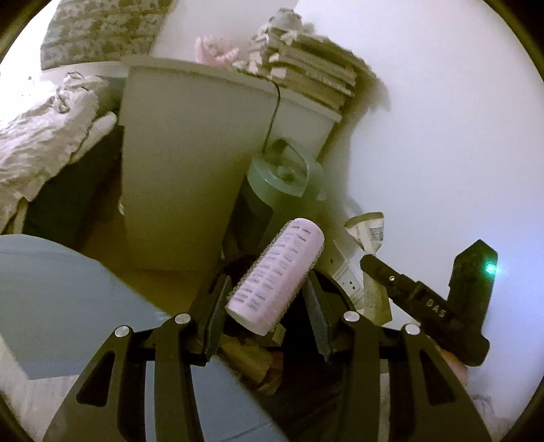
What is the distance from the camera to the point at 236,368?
14.58 inches

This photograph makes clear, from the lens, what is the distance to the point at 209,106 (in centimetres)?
39.2

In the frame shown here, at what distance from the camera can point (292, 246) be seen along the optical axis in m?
0.111

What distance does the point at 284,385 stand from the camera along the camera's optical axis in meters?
0.349

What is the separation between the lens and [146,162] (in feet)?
1.444

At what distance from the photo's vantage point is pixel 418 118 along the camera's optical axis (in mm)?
320

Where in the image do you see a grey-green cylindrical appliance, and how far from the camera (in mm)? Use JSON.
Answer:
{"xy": [282, 184], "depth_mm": 397}

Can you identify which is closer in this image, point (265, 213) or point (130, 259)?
point (265, 213)

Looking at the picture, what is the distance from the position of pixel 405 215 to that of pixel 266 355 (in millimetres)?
425

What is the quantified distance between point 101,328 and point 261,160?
1.403ft

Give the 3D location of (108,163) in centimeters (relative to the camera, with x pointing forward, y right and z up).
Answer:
(79.9, -80.8, 32.0)

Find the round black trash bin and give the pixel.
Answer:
(333, 289)

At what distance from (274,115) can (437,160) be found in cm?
37.5

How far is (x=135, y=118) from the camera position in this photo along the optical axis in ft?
1.164

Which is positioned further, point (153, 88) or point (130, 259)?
point (130, 259)

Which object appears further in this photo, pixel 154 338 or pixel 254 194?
pixel 254 194

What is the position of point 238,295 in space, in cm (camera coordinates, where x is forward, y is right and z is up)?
(9.5, -1.4, -3.3)

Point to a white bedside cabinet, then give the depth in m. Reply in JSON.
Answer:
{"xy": [184, 163], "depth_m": 0.475}

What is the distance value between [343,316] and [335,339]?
1.1 centimetres

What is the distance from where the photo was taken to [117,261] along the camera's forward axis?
0.676 metres

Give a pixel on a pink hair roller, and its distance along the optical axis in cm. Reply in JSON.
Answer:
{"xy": [277, 275], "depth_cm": 10.0}
